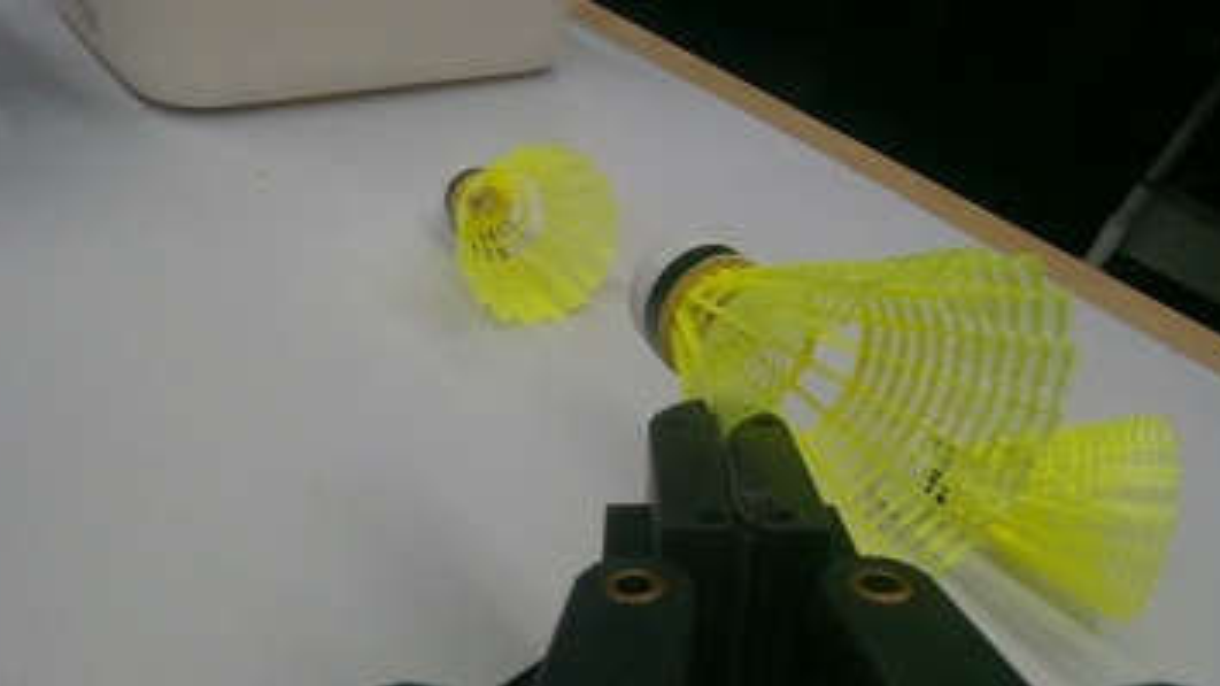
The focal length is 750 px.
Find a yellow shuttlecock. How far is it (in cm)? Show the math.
Pixel: (532, 208)
Opposite edges: (519, 149), (555, 317)
Apparent size = √((555 - 519)² + (317 - 149)²) = 172 px
Physical size ≈ 6.3 cm
Distance = focal length × physical size / apparent size = 750 × 6.3 / 172 = 27.5 cm
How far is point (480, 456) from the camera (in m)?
0.231
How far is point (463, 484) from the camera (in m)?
0.222
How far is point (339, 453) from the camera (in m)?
0.221
